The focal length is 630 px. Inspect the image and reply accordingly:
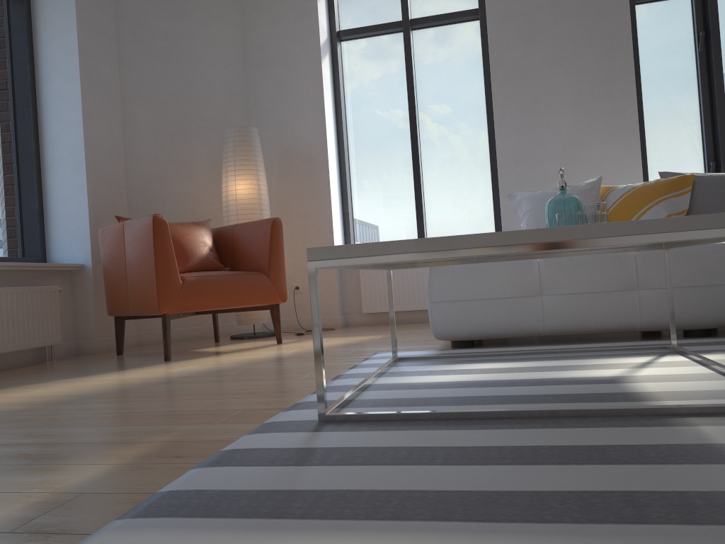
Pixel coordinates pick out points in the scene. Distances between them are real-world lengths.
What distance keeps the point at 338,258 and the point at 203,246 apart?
251cm

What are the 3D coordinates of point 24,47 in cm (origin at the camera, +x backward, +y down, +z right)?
(-418, -149, -225)

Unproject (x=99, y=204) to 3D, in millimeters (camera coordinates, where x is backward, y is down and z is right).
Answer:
(-4263, -459, -1786)

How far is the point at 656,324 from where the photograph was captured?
275 cm

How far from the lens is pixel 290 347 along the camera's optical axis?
3.66m

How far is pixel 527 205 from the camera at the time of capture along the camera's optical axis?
363cm

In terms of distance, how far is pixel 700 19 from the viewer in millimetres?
4766

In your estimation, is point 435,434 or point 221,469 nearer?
point 221,469

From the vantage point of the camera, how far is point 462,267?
9.64ft

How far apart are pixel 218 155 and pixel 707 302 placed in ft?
11.9

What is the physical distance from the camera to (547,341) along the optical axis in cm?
307

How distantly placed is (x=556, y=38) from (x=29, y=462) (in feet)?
14.5

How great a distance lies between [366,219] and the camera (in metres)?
5.38

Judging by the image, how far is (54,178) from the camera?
13.8 ft

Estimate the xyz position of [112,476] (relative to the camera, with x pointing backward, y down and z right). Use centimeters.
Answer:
(-125, 41, -50)

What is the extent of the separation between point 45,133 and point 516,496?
13.9 feet

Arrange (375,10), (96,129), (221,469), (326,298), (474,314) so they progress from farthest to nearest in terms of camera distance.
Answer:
(375,10) > (326,298) > (96,129) > (474,314) > (221,469)

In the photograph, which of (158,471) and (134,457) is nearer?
(158,471)

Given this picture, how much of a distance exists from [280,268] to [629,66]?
2871 millimetres

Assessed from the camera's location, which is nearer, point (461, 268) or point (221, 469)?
point (221, 469)

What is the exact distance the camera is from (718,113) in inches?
184

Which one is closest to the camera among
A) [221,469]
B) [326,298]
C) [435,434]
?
[221,469]

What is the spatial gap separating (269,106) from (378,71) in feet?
3.29
